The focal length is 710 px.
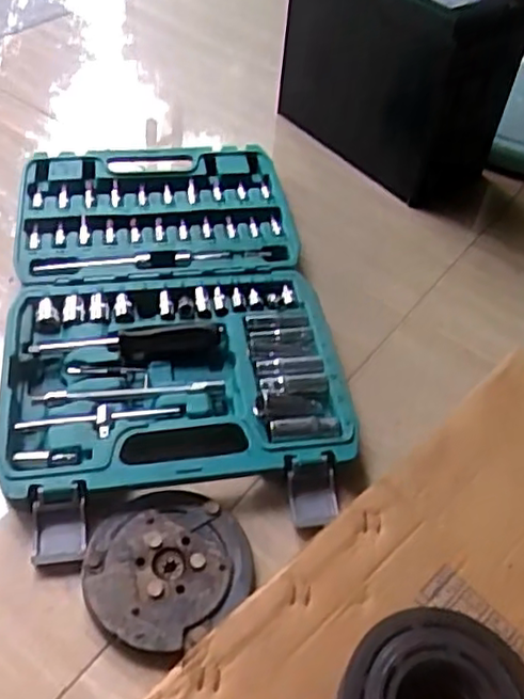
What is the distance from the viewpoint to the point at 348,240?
0.680 m

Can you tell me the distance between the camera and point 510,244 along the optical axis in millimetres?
697

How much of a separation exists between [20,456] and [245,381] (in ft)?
0.543

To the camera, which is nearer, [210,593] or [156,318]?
[210,593]

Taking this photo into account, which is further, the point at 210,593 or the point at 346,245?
the point at 346,245

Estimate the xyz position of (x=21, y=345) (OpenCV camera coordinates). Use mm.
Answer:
(-180, -4, 534)

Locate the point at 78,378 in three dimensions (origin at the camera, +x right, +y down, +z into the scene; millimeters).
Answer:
(-136, 21, 530)

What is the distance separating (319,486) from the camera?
1.613 ft

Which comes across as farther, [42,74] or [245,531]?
[42,74]

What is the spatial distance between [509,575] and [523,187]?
47.4cm

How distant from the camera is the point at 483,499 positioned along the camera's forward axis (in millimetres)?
489

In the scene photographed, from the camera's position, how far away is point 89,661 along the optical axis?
1.383 feet

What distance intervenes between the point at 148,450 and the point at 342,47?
19.47 inches

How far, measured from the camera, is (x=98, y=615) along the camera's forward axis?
42.8 cm

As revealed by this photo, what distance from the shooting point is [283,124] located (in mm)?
852

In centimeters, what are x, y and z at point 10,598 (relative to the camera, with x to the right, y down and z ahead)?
(-15.2, 14.9, 44.3)

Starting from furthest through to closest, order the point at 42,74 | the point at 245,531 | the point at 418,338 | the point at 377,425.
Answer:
1. the point at 42,74
2. the point at 418,338
3. the point at 377,425
4. the point at 245,531

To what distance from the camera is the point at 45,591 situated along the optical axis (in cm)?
44.6

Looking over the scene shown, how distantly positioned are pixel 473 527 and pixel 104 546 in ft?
0.785

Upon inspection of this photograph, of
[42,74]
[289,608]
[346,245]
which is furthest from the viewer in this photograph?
[42,74]

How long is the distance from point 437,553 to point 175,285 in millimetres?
290

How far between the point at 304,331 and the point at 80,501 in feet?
0.702

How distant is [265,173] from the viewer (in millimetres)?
720
